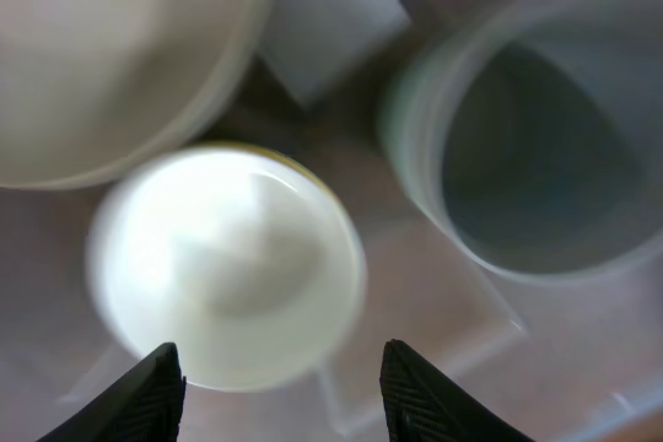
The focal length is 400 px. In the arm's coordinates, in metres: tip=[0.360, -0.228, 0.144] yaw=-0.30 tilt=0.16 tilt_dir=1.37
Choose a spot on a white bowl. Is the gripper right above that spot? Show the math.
White bowl: at (228, 268)
Where the gripper would land: (288, 221)
Error right in the image ≈ -0.032 m
Error up in the image ≈ -0.028 m
Image right, in the arm's axes = (cos(yaw), sin(yaw)) = (cos(-0.30), sin(-0.30)) = (0.955, -0.296)
Image up, in the arm's axes = (-sin(yaw), cos(yaw)) = (0.296, 0.955)
Move = error right × image right + error up × image up = -0.032 × (0.955, -0.296) + (-0.028) × (0.296, 0.955) = (-0.039, -0.017) m
Goal = tip + move = (0.360, -0.228) + (-0.039, -0.017) = (0.321, -0.245) m
Distance to move = √((-0.039)² + (-0.017)²) = 0.043 m
Lined up (within 0.02 m)? 0.043 ≥ 0.02, so no
